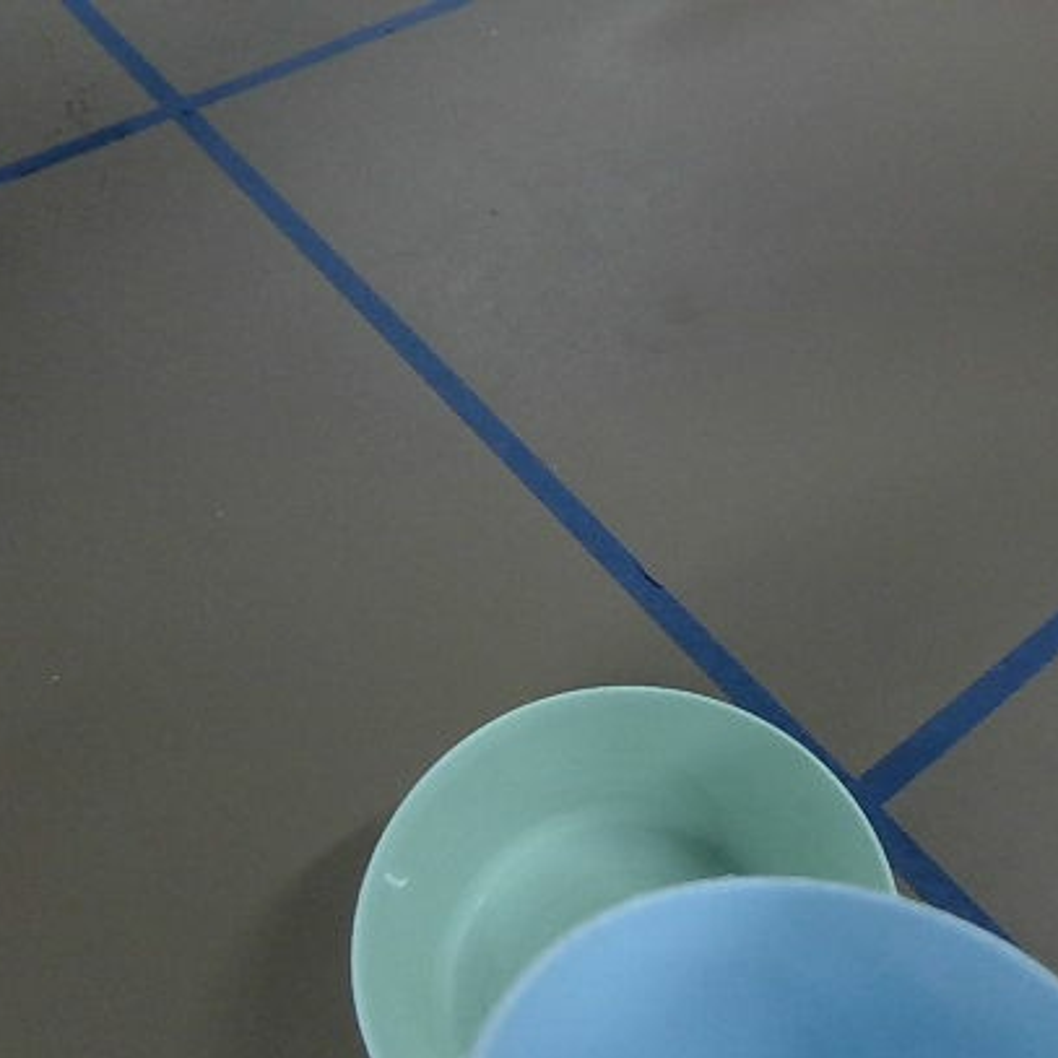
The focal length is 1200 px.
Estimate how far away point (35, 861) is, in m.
0.30
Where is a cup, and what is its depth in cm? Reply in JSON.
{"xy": [593, 799], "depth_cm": 30.4}
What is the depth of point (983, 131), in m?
0.48
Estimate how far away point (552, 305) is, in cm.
41.5
